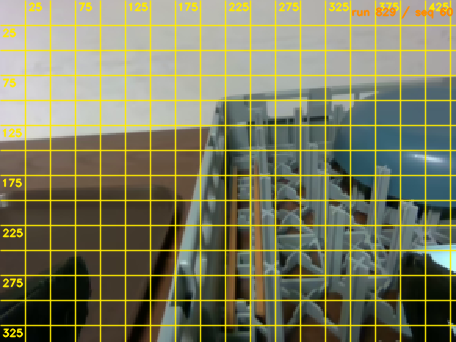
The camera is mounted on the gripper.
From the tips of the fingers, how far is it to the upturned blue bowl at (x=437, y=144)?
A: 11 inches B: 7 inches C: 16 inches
A
